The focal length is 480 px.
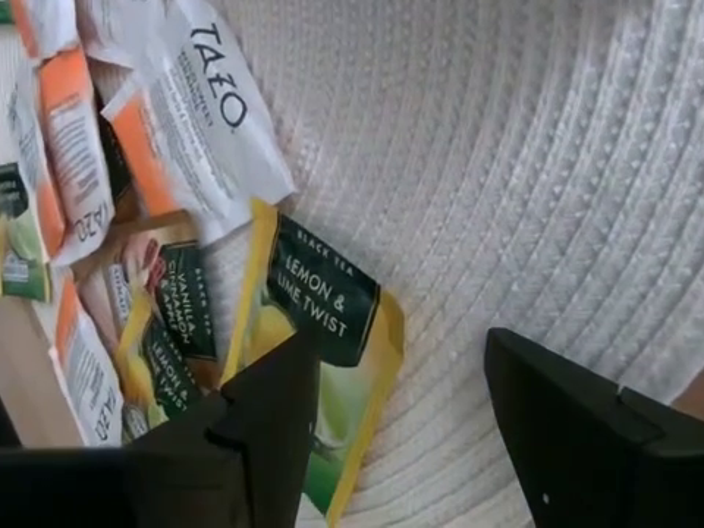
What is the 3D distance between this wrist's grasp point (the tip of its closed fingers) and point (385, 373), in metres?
0.014

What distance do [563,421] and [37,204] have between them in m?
0.239

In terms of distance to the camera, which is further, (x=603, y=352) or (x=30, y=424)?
(x=30, y=424)

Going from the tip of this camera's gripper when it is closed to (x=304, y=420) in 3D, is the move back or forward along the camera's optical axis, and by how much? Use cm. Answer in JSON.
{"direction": "back", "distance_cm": 2.1}

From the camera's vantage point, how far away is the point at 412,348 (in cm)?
12.2

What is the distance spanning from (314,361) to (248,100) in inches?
3.25

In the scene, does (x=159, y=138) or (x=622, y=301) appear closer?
(x=622, y=301)

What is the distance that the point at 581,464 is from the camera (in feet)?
0.221

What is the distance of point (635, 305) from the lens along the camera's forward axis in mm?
89

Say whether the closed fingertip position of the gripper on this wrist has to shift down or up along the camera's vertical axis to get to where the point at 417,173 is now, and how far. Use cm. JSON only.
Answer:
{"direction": "up", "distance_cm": 4.1}

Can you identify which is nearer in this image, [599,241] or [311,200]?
[599,241]

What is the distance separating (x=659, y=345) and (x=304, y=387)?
0.220 feet

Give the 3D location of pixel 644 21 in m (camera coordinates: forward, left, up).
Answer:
(0.083, -0.052, 0.043)

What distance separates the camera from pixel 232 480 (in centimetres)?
5.4

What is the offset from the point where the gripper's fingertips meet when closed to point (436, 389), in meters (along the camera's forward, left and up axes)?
(0.011, -0.007, -0.012)

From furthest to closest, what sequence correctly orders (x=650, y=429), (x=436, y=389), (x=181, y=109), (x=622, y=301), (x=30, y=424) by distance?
(x=30, y=424) > (x=181, y=109) > (x=436, y=389) > (x=622, y=301) > (x=650, y=429)

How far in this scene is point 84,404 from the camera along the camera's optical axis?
0.234 m

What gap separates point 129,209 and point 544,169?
0.154 m

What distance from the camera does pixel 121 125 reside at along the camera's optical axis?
181 millimetres

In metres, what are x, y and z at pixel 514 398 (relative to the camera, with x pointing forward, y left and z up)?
(0.089, -0.031, -0.025)

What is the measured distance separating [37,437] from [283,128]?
0.305 metres

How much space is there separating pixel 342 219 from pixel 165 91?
86 mm

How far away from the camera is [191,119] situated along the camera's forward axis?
0.515 feet

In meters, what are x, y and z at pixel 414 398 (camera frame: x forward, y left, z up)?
(0.124, -0.016, -0.035)

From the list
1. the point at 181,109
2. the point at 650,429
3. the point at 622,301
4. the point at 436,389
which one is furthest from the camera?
the point at 181,109

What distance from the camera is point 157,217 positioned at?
177mm

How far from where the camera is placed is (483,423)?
0.370 ft
